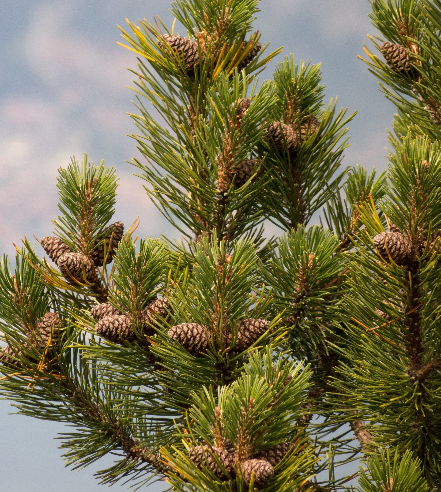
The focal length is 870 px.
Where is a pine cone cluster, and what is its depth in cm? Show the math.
Location: (233, 466)
Opposite edges: (190, 459), (278, 463)
Apparent span = sqrt((278 - 190)^2 + (463 - 459)^2) = 88 px
Actual span: about 6.7 cm
Depth = focal length * actual span / apparent span = 870 * 6.7 / 88 = 66.2 cm
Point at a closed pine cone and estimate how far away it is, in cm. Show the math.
Location: (210, 461)
Opposite edges: (190, 450), (232, 467)
Apparent span = sqrt((232 - 190)^2 + (467 - 450)^2) = 45 px
Actual span: about 3.5 cm
Depth = focal length * actual span / apparent span = 870 * 3.5 / 45 = 67.7 cm
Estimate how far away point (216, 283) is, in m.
0.737
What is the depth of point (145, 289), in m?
0.785
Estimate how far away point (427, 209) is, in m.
0.744
